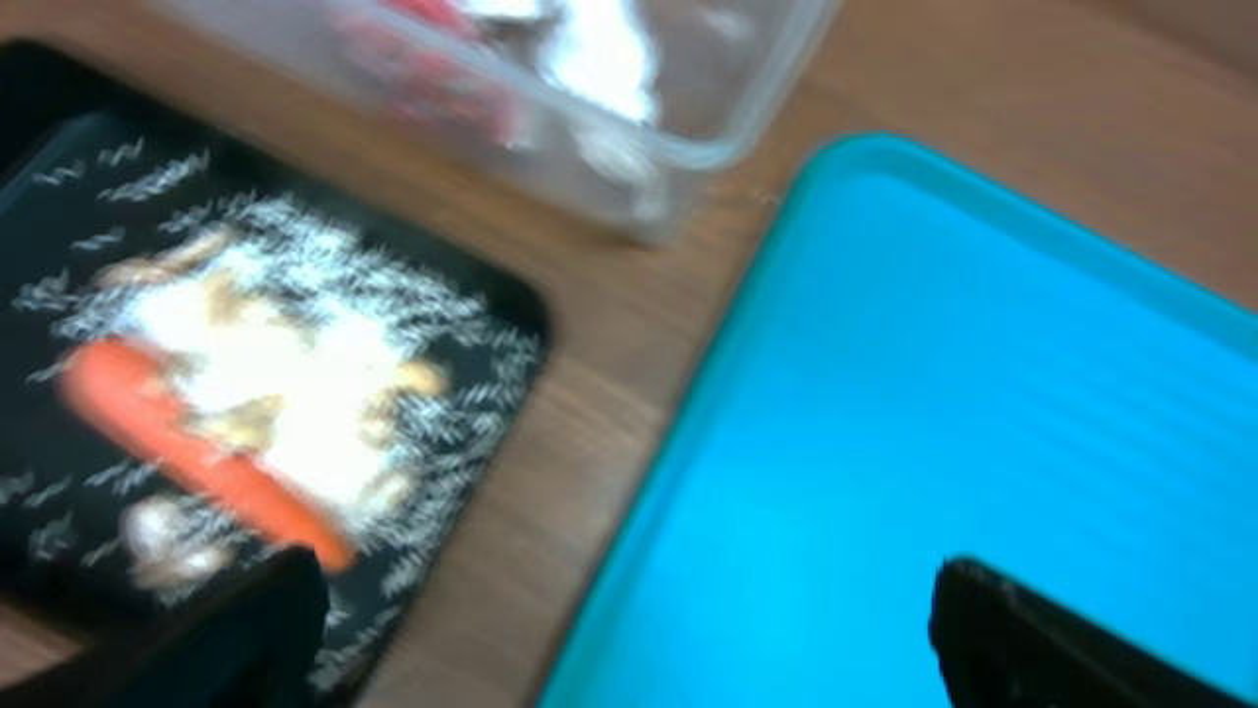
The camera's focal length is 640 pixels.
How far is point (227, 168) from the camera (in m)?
0.298
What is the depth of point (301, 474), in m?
0.254
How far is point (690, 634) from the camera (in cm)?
26.7
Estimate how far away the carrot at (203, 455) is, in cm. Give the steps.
Physical size ≈ 13.5 cm
Opposite edges: (74, 352), (345, 569)
Size in pixels = √((345 − 74)² + (569 − 352)²) = 347 px
Depth = focal length × physical size / size in pixels = 640 × 13.5 / 347 = 24.9 cm
